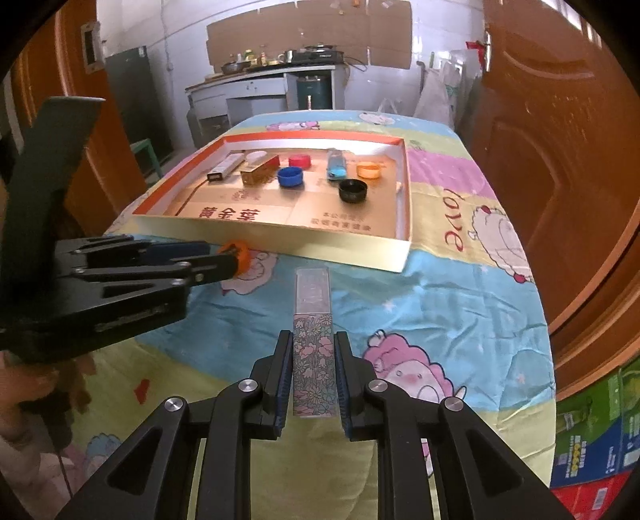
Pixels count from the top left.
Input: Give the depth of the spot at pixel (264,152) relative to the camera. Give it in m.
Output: Around 0.331m
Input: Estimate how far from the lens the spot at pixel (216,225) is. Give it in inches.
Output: Around 7.9in
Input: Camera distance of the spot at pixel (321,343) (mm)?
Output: Around 112mm
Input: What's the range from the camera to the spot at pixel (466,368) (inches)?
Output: Around 5.3in
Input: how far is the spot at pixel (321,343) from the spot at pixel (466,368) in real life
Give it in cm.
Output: Around 10.4cm
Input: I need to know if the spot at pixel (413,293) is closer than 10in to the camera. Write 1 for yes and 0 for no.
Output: 1
